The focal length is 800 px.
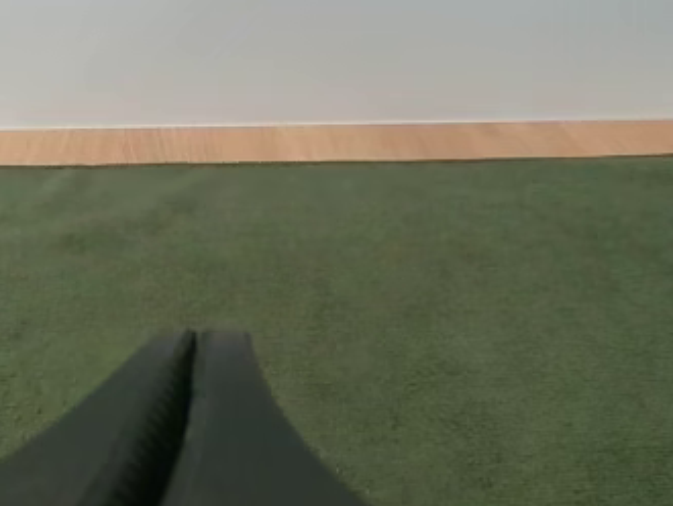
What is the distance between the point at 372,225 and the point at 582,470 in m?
0.158

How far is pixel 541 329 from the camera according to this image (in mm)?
347

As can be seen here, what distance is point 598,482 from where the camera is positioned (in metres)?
0.285

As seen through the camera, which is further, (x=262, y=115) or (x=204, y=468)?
(x=262, y=115)

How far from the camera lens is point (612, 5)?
0.477 metres

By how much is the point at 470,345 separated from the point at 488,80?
0.220 m

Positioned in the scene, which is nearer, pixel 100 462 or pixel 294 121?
pixel 100 462

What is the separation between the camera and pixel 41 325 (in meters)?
0.325

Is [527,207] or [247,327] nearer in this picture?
[247,327]

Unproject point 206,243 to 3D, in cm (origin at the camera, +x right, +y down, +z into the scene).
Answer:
(-6.3, -0.5, 38.0)

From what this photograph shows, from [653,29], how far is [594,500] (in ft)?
1.067

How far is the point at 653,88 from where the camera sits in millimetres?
517

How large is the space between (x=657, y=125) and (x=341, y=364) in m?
0.312

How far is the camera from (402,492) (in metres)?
0.275

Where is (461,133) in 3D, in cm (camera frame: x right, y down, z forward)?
(7.7, -7.5, 49.3)

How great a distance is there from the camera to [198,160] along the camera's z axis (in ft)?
1.474

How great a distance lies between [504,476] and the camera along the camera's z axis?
28.4 centimetres

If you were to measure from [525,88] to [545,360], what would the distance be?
9.00 inches

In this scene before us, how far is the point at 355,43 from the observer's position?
1.535 ft

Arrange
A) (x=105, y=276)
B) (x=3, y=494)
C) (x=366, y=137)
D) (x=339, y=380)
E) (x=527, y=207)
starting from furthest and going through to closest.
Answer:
(x=366, y=137) > (x=527, y=207) > (x=105, y=276) > (x=339, y=380) > (x=3, y=494)

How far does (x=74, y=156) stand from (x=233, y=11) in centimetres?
12.4

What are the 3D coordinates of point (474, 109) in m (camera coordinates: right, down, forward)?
(0.087, -0.093, 0.506)

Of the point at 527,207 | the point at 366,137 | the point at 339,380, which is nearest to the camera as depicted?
the point at 339,380
